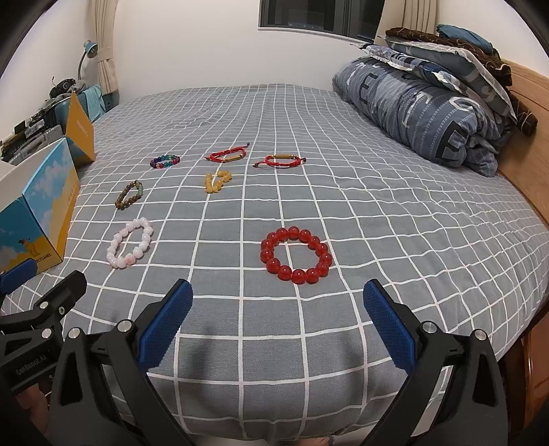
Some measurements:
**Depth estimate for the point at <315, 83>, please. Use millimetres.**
1049 mm.

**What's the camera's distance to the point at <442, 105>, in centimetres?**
39.2 cm.

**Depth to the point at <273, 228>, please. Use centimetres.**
24.6 cm.

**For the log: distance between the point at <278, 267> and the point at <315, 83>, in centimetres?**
123.6 cm.

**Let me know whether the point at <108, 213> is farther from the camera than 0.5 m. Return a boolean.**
False

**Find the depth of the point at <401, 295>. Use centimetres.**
17.7 cm.

